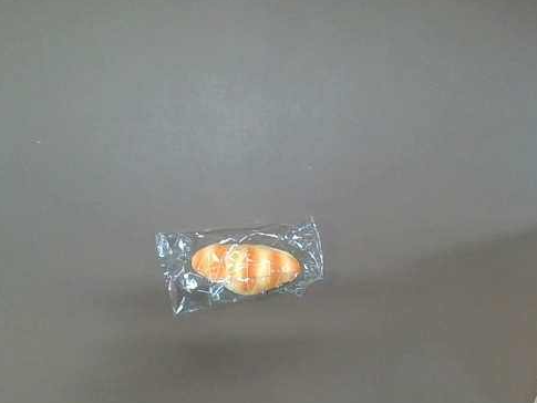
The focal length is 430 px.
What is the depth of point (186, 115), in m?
0.513
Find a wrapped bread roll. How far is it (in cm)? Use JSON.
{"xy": [246, 267], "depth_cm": 50.6}
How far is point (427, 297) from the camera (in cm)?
55.7
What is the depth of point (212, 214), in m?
0.532
